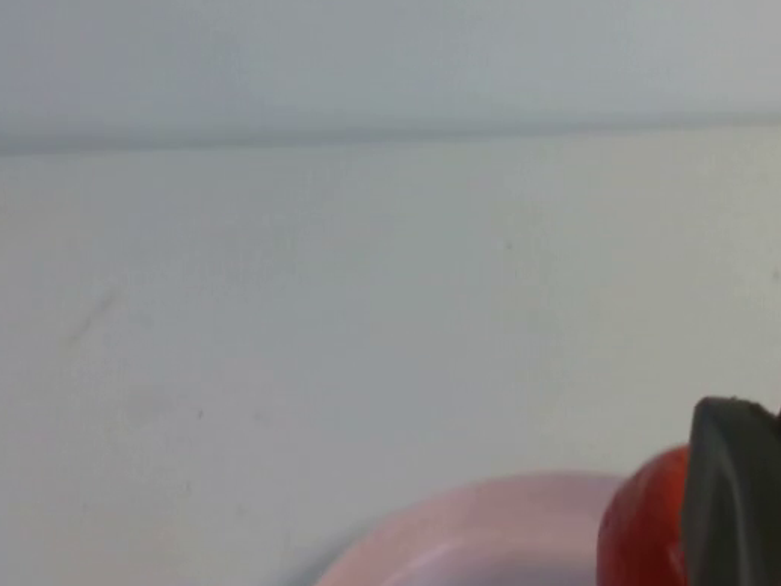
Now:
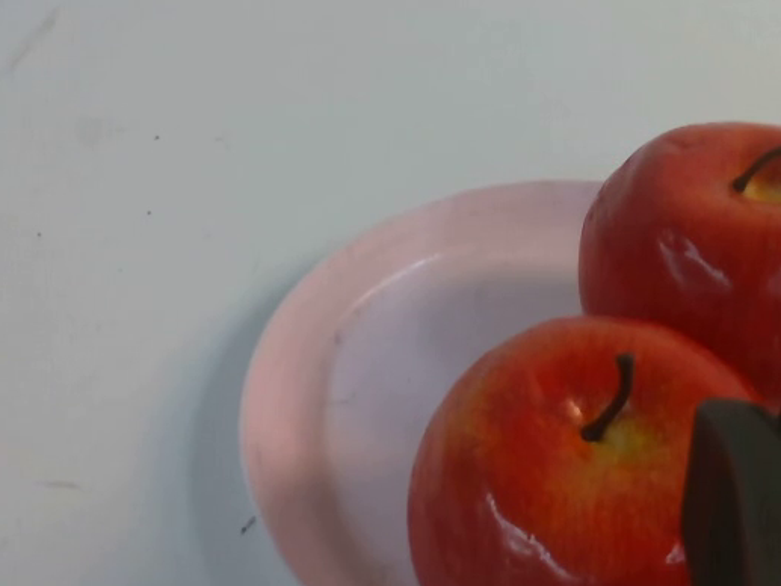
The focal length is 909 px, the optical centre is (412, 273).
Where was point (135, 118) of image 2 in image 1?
[183, 392]
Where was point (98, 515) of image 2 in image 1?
out of view
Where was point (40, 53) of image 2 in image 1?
[100, 327]
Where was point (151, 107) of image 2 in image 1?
[198, 382]
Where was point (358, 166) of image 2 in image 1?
[387, 446]
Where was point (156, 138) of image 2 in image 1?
[201, 412]
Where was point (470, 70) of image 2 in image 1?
[490, 356]
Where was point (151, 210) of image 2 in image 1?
[193, 484]
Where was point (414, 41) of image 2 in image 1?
[439, 326]
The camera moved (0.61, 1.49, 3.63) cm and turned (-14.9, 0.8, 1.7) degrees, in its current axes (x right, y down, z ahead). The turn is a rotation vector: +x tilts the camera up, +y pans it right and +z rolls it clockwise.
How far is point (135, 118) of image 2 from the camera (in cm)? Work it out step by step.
Match in image 1: (183, 392)
Lens distortion: small
Corrected for the turn = (183, 392) rotated by (14.9, -0.8, -1.7) degrees = (170, 161)
Shift in y = 161 - 118 = 43 px
Pixels from centre = 161 - 273 = -112 px
Depth = (focal length · move down - pixels from centre · move ahead) / shift = (909 · 1.49 - (-112) · 3.63) / 43 = (1354.41 - (-406.56)) / 43 = 1760.97 / 43 = 41.0 cm
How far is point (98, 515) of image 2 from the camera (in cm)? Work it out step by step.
Match in image 1: out of view, so can't triangulate
Estimated depth ≈ 26.7 cm
